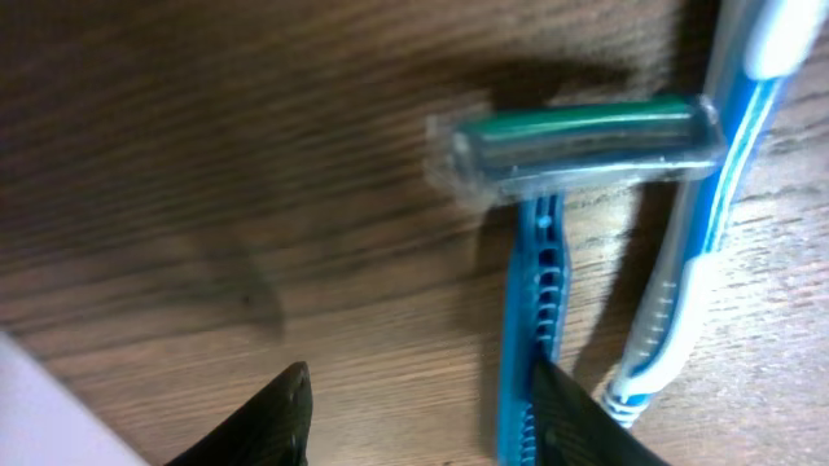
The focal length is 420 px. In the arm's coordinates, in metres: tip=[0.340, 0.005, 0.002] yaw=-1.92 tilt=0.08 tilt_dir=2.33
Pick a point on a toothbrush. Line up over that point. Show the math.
Toothbrush: pixel (767, 30)
Spot straight below the gripper: (412, 345)
Gap right in the picture ≈ 0.052 m
Gap up in the picture ≈ 0.072 m
Picture right, in the arm's axes = (cos(yaw), sin(yaw)) = (cos(-1.92), sin(-1.92)) = (-0.342, -0.940)
Picture up, in the arm's axes = (-sin(yaw), cos(yaw)) = (0.940, -0.342)
Move = gap right × picture right + gap up × picture up = 0.052 × (-0.342, -0.940) + 0.072 × (0.940, -0.342) = (0.050, -0.074) m
New position = tip + move = (0.340, 0.005) + (0.050, -0.074) = (0.390, -0.069) m
Length of the move = √(0.050² + (-0.074)²) = 0.089 m
Lined up to begin with (within 0.02 m)? 0.089 ≥ 0.02, so no
